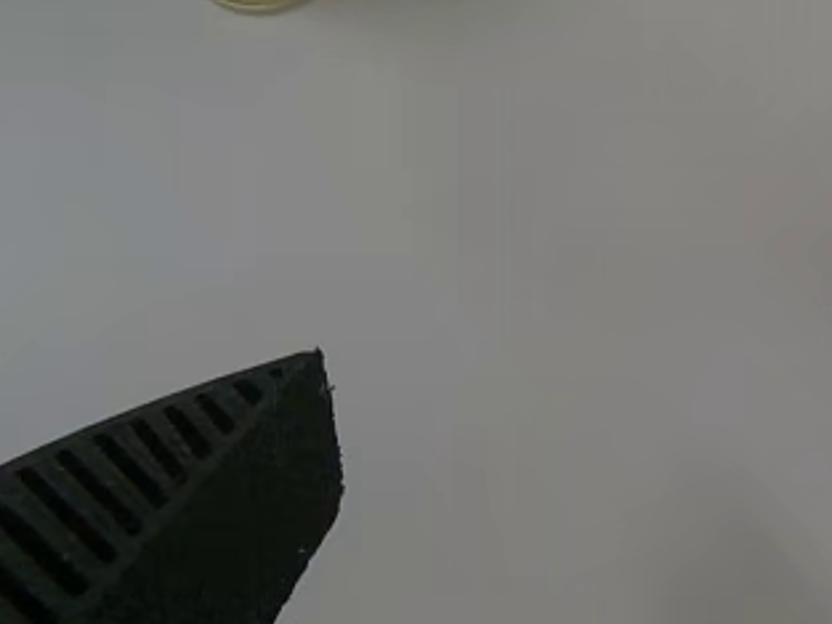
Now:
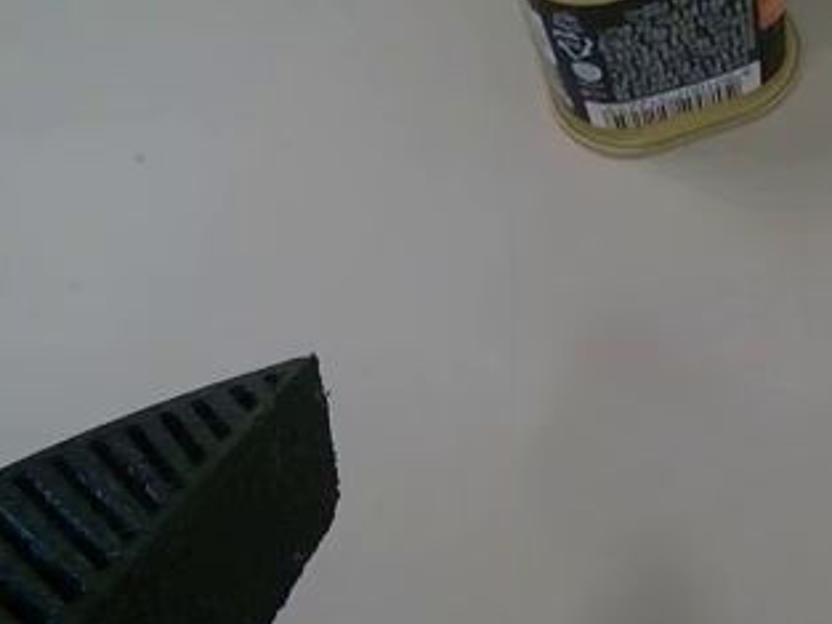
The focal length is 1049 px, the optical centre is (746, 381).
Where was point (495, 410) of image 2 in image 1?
[222, 270]
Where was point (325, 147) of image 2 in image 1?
out of view
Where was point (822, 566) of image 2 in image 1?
[551, 320]
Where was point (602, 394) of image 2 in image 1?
[316, 229]
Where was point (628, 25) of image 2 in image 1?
out of view
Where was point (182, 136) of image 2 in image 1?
out of view
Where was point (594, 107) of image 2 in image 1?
out of view
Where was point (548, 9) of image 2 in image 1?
out of view
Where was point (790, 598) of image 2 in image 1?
[530, 354]
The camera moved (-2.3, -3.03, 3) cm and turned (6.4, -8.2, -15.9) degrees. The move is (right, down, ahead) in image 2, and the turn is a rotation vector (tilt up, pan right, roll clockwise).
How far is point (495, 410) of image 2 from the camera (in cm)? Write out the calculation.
Same point in image 1: (222, 270)
Lens distortion: small
Corrected for the turn = (222, 270) rotated by (-6.4, 8.2, 15.9) degrees = (432, 279)
Disparity in y = 279 − 410 = -131 px
Pixels from centre = 279 − 381 = -102 px
Depth = (focal length × move down − pixels from centre × move ahead) ÷ disparity = (1049 × (-3.03) − (-102) × 3) ÷ (-131) = (-3178.47 − (-306)) ÷ (-131) = -2872.47 ÷ (-131) = 21.9 cm
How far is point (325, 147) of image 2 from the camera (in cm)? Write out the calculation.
Same point in image 1: out of view, so can't triangulate
Depth by eye ≈ 23.7 cm
